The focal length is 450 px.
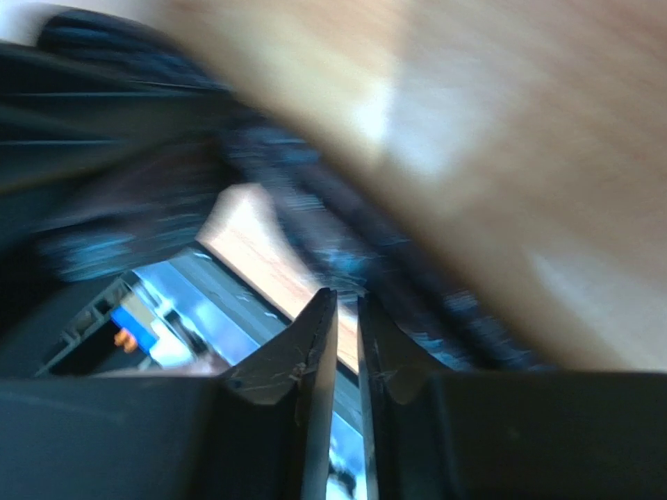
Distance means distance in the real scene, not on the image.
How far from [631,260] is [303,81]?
80 millimetres

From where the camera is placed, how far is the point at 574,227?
0.274 feet

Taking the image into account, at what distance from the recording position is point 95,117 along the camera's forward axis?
0.397ft

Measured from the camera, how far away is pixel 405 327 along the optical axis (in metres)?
0.133

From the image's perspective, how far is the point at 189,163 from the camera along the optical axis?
0.430ft

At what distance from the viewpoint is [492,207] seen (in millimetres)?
95

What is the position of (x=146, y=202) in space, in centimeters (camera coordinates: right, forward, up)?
(-5.3, 12.8, 1.3)

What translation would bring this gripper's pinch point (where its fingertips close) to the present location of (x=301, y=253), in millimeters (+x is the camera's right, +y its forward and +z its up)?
(-14, 2, 15)

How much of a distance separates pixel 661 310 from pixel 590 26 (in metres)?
0.056

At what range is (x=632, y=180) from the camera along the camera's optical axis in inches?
2.72

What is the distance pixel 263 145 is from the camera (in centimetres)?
13.3

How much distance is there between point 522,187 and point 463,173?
0.043ft

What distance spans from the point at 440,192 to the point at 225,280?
0.253 metres

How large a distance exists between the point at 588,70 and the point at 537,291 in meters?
0.056

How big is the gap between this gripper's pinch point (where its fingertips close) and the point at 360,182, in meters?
0.044

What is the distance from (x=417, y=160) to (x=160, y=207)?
0.252 ft

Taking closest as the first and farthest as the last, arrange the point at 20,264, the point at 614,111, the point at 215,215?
the point at 614,111 → the point at 20,264 → the point at 215,215

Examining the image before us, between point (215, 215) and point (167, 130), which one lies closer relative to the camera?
point (167, 130)

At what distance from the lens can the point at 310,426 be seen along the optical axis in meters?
0.085

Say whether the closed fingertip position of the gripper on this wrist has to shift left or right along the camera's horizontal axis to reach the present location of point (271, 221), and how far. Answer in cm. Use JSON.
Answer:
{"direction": "left", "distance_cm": 2.5}

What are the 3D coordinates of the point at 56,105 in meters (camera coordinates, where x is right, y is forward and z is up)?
(-0.075, 0.122, 0.039)

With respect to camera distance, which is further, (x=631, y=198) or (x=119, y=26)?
(x=119, y=26)

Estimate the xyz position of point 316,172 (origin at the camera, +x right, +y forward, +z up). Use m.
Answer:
(-0.005, 0.130, 0.022)

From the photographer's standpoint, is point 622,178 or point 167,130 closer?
point 622,178

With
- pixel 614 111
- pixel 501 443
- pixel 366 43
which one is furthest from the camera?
pixel 366 43

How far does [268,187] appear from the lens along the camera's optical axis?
14.3 cm
